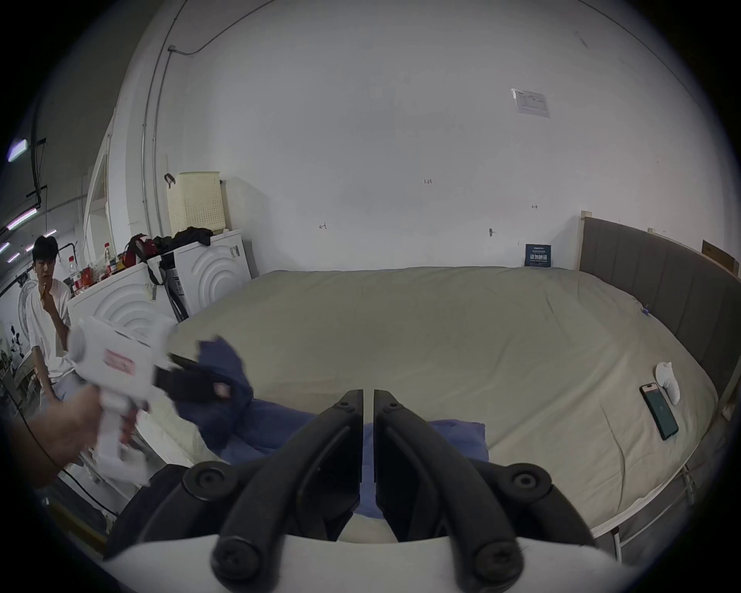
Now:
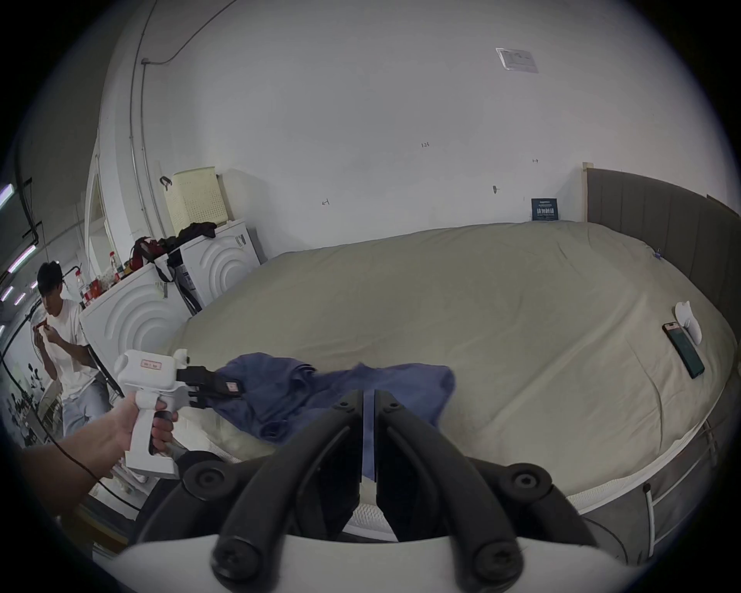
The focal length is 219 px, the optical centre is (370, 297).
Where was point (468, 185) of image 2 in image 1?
[465, 225]
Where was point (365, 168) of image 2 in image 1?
[366, 197]
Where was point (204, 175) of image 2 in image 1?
[208, 179]
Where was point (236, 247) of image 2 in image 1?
[230, 258]
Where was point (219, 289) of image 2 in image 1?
[208, 299]
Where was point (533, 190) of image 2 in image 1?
[529, 236]
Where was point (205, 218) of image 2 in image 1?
[203, 223]
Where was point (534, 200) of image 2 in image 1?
[528, 246]
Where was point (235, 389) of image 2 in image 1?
moved
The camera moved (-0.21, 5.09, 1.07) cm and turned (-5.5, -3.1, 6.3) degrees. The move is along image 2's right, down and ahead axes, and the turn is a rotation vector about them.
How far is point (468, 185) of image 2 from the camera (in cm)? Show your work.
Same point in image 1: (465, 225)
Lens distortion: too large to triangulate
Depth by eye ≈ 100.4 cm
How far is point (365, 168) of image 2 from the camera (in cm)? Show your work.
Same point in image 1: (366, 197)
Lens distortion: too large to triangulate
Depth by eye ≈ 109.2 cm
